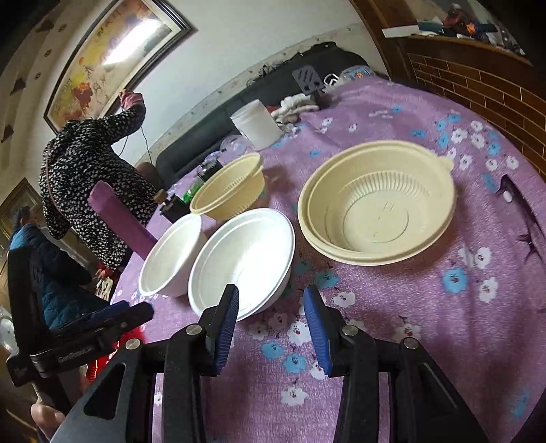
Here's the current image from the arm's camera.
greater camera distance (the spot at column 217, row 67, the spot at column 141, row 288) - the spot at column 217, row 67
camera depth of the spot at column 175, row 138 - 1619mm
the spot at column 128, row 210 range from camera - 415mm
